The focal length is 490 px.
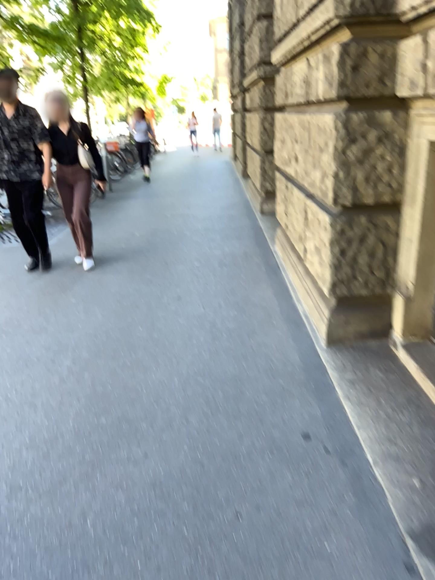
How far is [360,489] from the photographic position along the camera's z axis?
1752 millimetres

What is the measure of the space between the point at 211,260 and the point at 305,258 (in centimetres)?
149

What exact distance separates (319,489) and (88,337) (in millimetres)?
1897

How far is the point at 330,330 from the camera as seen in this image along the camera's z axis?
2.76m

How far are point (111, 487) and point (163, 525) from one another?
0.29 meters

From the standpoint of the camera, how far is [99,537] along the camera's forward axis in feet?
5.36

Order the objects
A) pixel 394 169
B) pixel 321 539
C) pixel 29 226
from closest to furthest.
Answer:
pixel 321 539
pixel 394 169
pixel 29 226

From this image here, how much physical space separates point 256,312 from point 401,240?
1216 mm

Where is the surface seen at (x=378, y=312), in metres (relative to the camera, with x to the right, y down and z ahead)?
(0.91, 0.14, 2.76)

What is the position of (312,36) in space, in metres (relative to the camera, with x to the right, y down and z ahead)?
(0.50, -1.35, 2.61)

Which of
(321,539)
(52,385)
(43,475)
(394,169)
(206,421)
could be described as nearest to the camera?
(321,539)

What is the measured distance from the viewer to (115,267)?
15.1 ft

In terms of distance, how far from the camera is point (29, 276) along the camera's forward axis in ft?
14.8

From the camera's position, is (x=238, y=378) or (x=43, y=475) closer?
(x=43, y=475)

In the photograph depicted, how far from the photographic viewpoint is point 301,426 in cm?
212

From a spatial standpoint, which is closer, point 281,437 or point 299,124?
point 281,437

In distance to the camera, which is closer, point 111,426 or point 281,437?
point 281,437

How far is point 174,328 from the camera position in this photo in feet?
10.6

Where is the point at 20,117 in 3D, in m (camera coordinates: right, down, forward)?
(-1.76, -1.51, 4.33)

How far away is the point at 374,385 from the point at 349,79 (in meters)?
1.47

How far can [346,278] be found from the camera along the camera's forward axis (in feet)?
8.64

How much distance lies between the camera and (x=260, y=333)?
3068 mm

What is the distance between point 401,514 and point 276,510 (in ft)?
1.36
